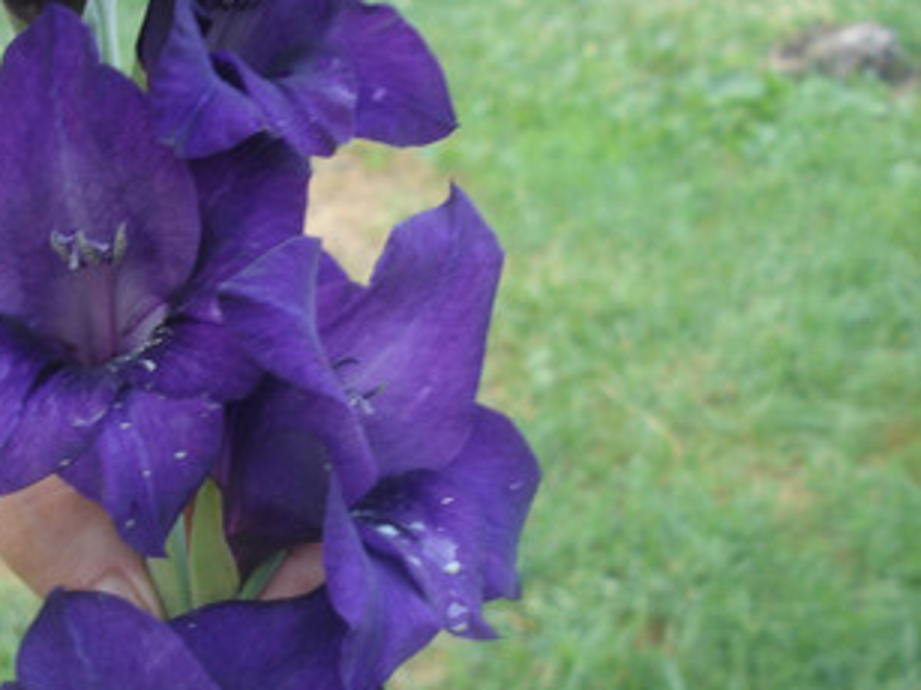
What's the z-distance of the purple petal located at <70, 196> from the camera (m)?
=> I'd estimate 0.429 metres.
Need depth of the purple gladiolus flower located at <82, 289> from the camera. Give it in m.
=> Somewhere near 0.441 metres.
